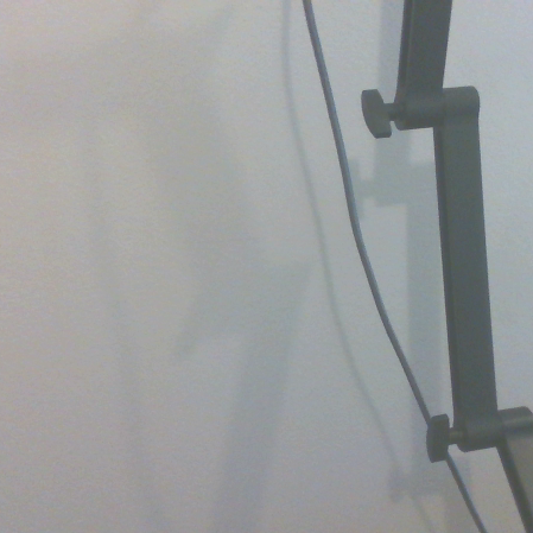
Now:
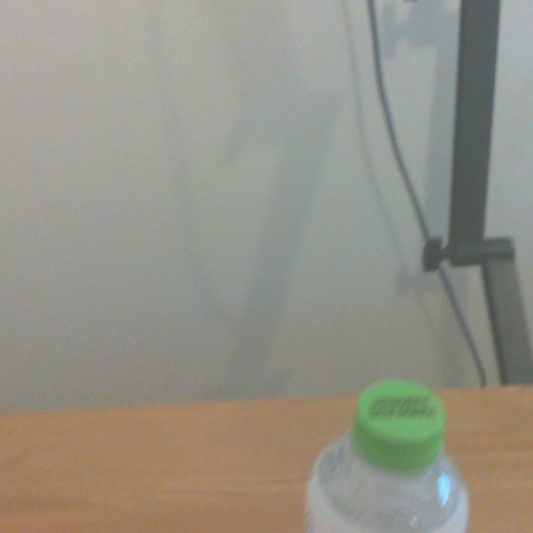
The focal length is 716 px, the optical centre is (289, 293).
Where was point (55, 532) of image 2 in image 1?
out of view
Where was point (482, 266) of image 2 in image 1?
[499, 446]
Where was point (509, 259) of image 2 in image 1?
[532, 432]
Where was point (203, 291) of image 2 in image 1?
[160, 525]
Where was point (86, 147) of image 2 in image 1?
[11, 361]
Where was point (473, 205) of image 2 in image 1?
[476, 376]
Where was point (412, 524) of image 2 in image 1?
out of view
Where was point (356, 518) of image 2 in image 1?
out of view
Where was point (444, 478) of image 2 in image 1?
out of view
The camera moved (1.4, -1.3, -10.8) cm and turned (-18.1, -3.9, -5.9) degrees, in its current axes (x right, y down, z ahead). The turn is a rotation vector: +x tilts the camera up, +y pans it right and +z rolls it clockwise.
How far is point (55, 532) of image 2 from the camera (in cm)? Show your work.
Match in image 1: out of view, so can't triangulate
Estimated depth ≈ 41.2 cm
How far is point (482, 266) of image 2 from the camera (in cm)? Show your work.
Match in image 1: (499, 446)
Lens distortion: small
Without the rotation = (499, 446) rotated by (18.1, 3.9, 5.9) degrees = (543, 242)
Parallax in x = 543 − 482 = 61 px
Pixels from centre = 543 − 289 = 254 px
Depth = (focal length × move right − pixels from centre × move ahead) ÷ parallax = (716 × 1.4 − 254 × (-10.8)) ÷ 61 = (1002.4 − (-2743.2)) ÷ 61 = 3745.6 ÷ 61 = 61.4 cm
